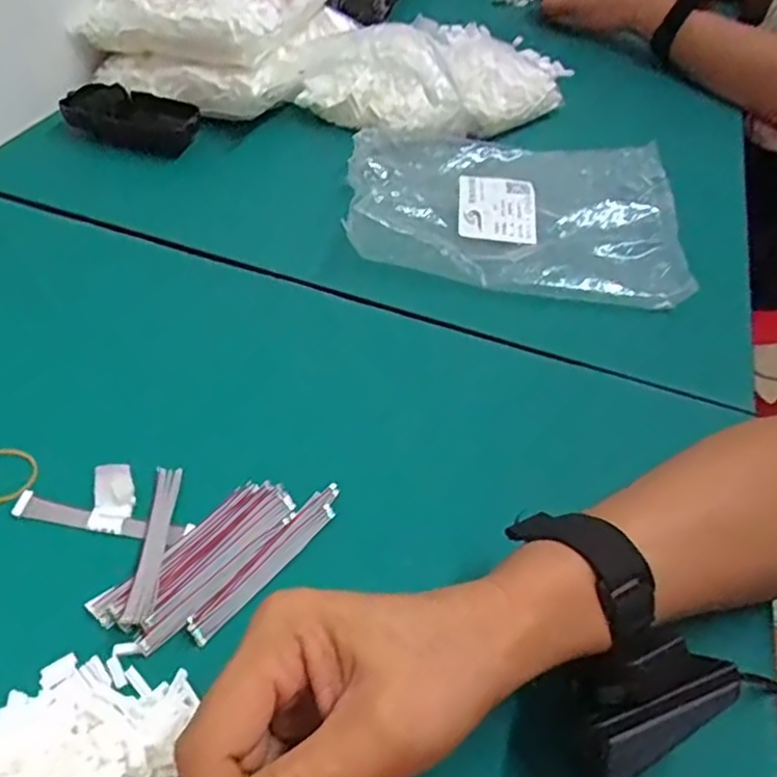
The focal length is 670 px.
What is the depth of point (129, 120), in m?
0.553
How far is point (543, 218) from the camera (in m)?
0.509
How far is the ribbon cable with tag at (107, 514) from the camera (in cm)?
33.4
